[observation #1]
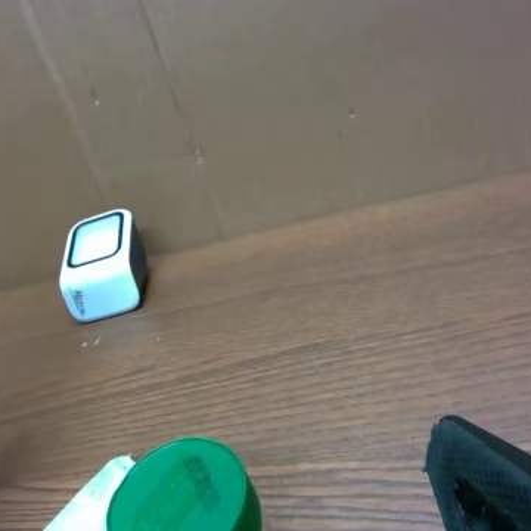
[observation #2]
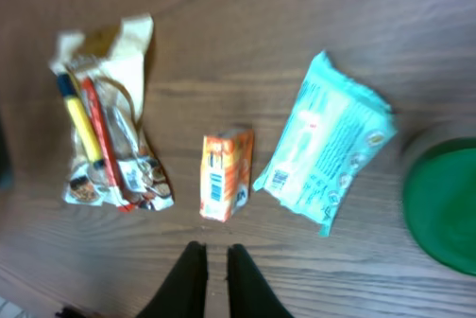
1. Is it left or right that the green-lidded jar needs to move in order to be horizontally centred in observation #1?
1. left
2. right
2. right
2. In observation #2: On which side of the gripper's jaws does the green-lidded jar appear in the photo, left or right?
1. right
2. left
1. right
